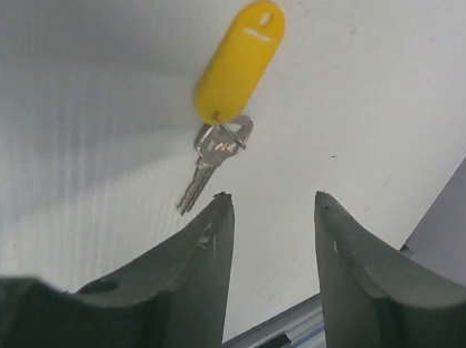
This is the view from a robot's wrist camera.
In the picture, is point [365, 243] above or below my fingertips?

Point [365, 243] appears below the fingertips in the picture.

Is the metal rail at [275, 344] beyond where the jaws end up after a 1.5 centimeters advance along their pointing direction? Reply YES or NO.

YES.

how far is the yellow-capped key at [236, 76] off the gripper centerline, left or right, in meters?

About 0.013 meters left.

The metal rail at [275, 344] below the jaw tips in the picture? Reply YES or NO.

YES.

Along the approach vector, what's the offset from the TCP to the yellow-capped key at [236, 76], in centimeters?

3.9 centimeters forward.

